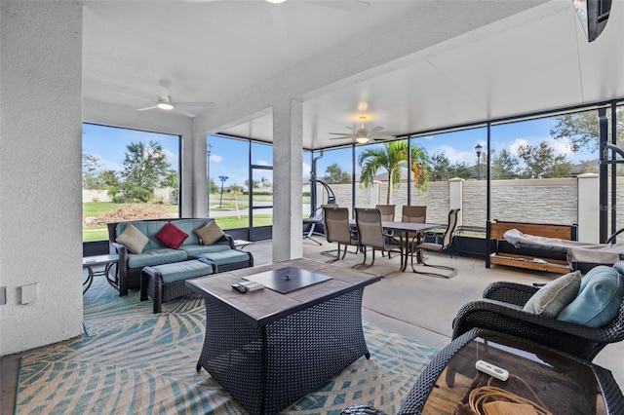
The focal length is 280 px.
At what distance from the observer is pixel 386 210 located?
22.3 feet

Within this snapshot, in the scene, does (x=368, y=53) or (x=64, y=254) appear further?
(x=368, y=53)

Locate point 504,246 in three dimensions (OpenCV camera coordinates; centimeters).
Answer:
(387, 79, 569)

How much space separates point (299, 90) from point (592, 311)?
11.1ft

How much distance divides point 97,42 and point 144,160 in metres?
3.10

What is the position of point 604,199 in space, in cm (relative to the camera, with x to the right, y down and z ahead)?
(475, -13, 459)

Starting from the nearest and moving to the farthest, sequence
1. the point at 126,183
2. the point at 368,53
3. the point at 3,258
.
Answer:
the point at 3,258 < the point at 368,53 < the point at 126,183

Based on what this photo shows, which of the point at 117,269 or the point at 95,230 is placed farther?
the point at 95,230

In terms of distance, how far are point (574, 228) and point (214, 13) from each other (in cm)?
613

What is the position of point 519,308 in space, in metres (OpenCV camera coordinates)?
(1.29, 0.63, 1.75)

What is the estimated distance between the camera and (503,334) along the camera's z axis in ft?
5.18

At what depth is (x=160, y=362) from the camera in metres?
2.12

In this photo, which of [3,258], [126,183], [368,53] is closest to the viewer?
[3,258]

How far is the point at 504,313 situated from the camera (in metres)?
1.61

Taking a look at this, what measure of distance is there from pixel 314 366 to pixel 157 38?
3.59 metres

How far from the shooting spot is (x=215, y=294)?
177 centimetres

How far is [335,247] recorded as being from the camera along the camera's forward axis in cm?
720

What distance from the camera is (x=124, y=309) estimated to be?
10.2 feet

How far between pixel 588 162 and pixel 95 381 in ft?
23.5

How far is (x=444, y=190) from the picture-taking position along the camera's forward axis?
21.9ft

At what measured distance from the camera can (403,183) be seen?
7.36 meters

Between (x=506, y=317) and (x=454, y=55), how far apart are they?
284 centimetres

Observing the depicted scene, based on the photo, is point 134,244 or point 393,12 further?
point 134,244
